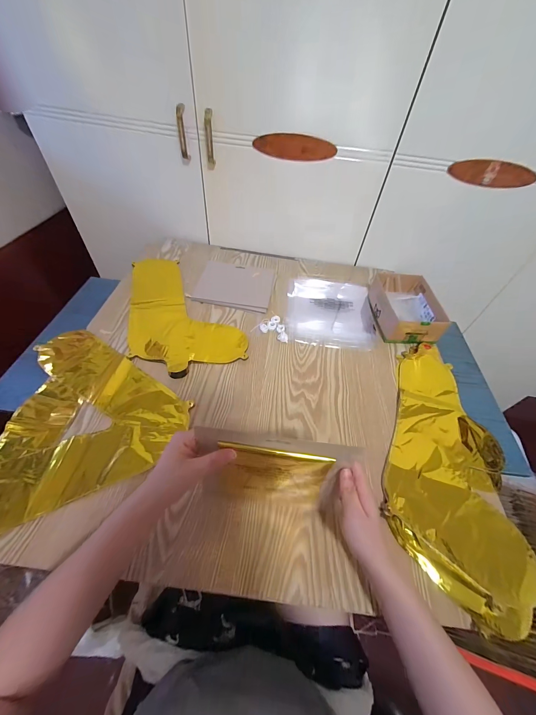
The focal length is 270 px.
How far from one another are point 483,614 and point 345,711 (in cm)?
24.2

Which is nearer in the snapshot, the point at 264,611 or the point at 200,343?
the point at 264,611

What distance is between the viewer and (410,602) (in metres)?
0.290

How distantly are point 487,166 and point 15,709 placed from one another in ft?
3.674

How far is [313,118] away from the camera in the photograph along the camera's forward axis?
686 mm

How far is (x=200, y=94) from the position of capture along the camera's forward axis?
1.999 feet

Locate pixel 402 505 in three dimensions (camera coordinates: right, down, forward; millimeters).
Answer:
(205, 227, 414)

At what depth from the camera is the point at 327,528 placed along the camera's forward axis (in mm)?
393

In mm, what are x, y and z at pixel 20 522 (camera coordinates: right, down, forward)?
(-334, 223, 365)

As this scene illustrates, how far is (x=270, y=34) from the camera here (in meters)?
0.575

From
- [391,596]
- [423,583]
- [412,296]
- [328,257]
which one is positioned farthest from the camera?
[328,257]

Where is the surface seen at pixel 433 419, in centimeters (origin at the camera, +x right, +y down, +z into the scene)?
(31.4, 11.7, 51.4)

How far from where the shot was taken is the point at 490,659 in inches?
20.03

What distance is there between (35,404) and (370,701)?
2.433ft

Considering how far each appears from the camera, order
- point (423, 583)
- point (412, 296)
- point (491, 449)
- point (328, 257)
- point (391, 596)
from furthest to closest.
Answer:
point (328, 257) → point (412, 296) → point (491, 449) → point (423, 583) → point (391, 596)

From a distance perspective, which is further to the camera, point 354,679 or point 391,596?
point 354,679

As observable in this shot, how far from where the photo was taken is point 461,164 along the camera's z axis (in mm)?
630

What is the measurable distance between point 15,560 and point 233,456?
31.6 cm

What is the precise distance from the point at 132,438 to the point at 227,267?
1.729 feet

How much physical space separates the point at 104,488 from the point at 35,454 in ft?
0.417

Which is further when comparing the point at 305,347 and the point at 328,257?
the point at 328,257

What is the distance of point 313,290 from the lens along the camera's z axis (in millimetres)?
742

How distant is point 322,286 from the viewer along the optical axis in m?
0.758
